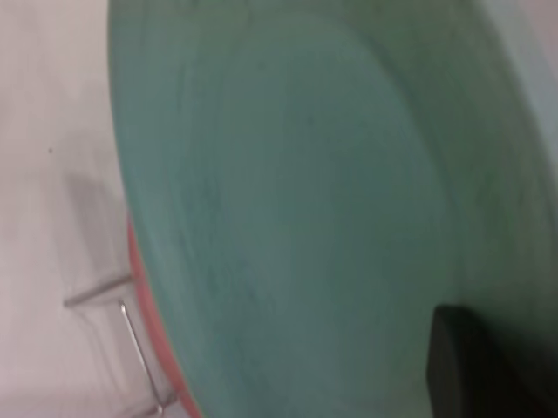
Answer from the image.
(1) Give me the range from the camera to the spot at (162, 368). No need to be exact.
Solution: 14 inches
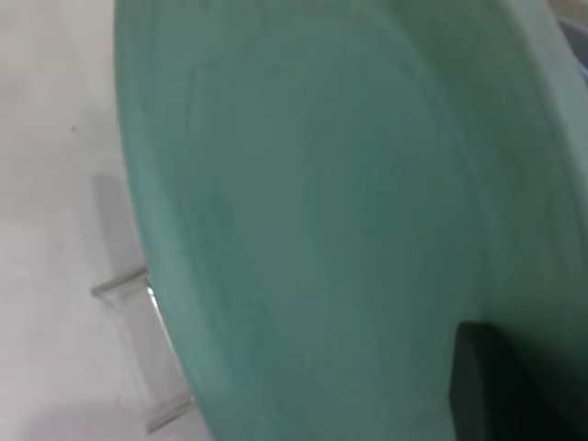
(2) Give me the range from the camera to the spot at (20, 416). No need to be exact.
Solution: 12 inches
